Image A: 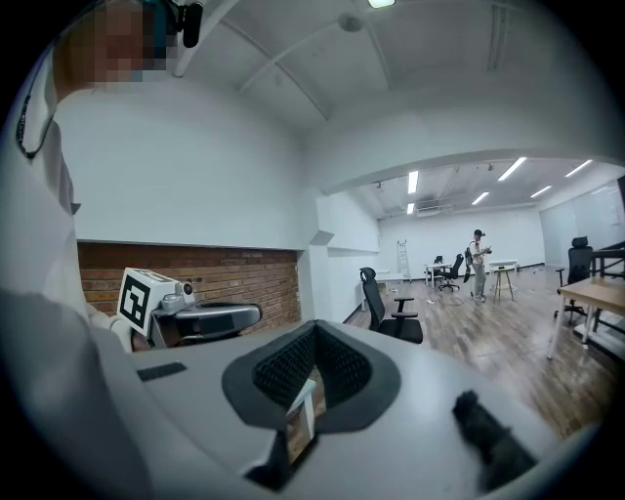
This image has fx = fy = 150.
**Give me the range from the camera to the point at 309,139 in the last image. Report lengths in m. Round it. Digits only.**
1.9

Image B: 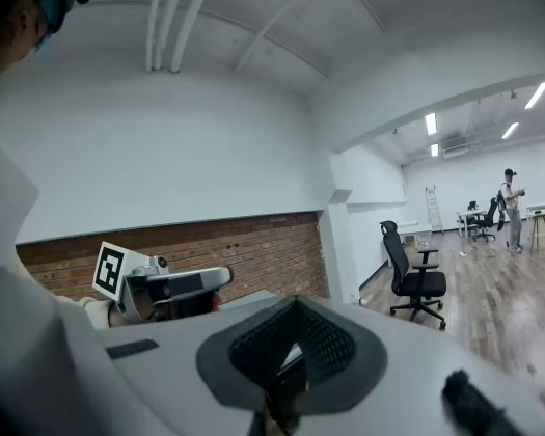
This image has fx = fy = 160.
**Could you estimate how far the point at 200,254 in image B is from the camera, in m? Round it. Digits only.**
1.2

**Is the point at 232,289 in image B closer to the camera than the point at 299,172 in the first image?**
yes

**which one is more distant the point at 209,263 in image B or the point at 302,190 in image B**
point at 302,190 in image B

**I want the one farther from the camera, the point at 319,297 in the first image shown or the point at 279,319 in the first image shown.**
point at 319,297 in the first image shown

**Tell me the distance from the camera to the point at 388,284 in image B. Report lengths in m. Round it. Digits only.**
2.2

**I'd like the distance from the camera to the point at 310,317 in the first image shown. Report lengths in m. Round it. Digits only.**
1.7

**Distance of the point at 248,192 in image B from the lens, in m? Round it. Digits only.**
1.3

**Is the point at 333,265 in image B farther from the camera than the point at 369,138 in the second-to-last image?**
yes

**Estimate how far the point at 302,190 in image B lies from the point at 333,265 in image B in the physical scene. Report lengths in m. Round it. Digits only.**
1.0

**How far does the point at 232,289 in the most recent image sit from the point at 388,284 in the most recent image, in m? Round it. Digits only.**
2.6

